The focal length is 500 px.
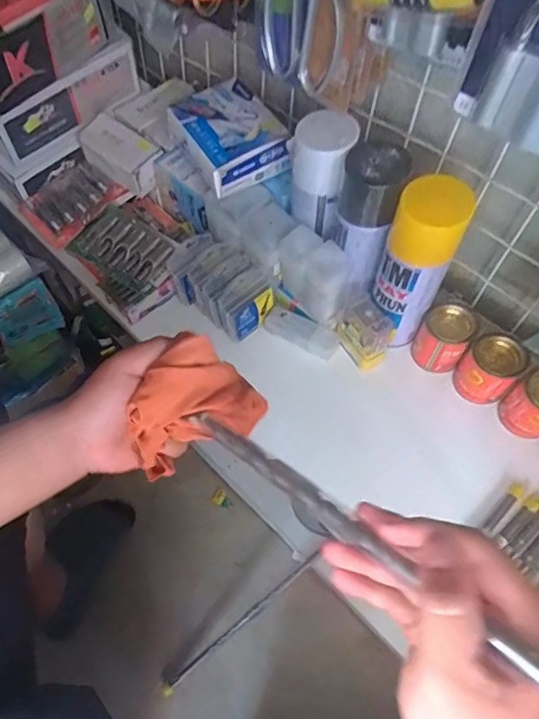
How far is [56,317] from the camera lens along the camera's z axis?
0.704m

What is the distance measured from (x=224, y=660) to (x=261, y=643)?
0.213 ft

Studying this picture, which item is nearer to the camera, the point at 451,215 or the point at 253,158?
the point at 451,215

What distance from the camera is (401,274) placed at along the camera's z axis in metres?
0.528

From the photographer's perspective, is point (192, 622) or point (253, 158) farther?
point (192, 622)

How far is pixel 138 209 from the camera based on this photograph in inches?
28.34

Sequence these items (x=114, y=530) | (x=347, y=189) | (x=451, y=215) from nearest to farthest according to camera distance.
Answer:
(x=451, y=215)
(x=347, y=189)
(x=114, y=530)

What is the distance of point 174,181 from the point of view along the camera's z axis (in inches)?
26.96

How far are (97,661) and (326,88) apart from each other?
2.763 ft

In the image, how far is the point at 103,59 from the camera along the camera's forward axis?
691 mm

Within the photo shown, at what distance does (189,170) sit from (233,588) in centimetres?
66.3

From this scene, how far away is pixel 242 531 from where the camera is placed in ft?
2.900

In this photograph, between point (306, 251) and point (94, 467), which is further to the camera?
point (306, 251)

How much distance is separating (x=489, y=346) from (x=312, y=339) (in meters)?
0.188

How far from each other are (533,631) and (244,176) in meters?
0.514

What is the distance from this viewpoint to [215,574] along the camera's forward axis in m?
0.849

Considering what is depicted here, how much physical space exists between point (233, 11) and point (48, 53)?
0.245 meters

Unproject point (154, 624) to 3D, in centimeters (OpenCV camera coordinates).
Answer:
(-19.5, 44.7, 79.6)

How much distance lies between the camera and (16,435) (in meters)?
0.357

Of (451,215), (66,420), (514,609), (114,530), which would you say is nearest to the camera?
(514,609)

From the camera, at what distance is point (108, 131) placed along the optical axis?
696mm

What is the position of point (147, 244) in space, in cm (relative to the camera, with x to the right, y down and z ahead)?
(-16.3, -14.7, 65.9)

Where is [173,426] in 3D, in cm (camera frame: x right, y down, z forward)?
(-7.7, 5.4, 38.3)
